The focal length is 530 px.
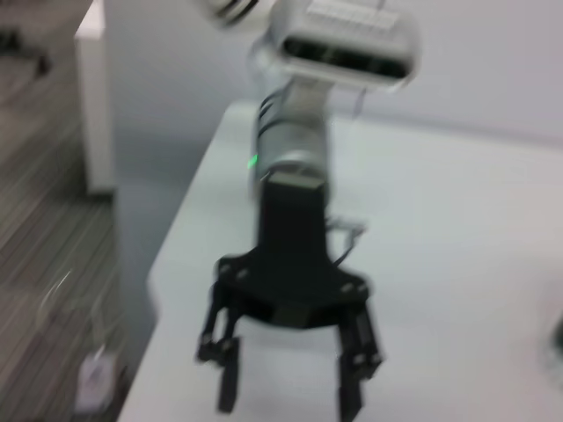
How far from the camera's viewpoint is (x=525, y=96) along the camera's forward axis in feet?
2.52

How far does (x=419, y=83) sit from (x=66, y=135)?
5.901 ft

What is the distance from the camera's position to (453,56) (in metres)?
0.75

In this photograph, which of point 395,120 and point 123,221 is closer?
point 395,120

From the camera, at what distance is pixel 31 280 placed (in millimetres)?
1540

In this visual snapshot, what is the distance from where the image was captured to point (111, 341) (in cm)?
140.3

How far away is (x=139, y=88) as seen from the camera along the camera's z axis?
2.734 feet

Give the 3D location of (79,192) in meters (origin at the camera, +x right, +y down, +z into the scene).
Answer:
(-0.737, -0.069, 1.901)

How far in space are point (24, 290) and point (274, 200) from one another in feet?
4.50

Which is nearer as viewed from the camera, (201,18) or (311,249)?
(311,249)

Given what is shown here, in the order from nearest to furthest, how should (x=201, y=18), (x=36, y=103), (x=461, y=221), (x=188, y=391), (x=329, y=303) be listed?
(x=329, y=303) → (x=188, y=391) → (x=461, y=221) → (x=201, y=18) → (x=36, y=103)

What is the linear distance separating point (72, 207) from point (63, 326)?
21.32 inches

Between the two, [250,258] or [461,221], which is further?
[461,221]

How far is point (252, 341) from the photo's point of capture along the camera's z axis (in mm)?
429

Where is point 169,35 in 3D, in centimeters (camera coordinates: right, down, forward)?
(-17.1, -25.7, 77.8)

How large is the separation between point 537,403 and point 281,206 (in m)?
0.25

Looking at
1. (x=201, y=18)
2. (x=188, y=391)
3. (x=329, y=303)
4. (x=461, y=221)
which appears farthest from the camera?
(x=201, y=18)

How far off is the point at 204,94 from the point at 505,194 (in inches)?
18.08

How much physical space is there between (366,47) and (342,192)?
316 millimetres

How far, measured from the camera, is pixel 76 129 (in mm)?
2249

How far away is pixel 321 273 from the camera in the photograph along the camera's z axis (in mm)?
324

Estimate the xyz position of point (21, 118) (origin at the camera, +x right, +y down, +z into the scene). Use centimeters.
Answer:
(-112.0, -39.7, 226.6)

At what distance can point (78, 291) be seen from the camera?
152.9cm
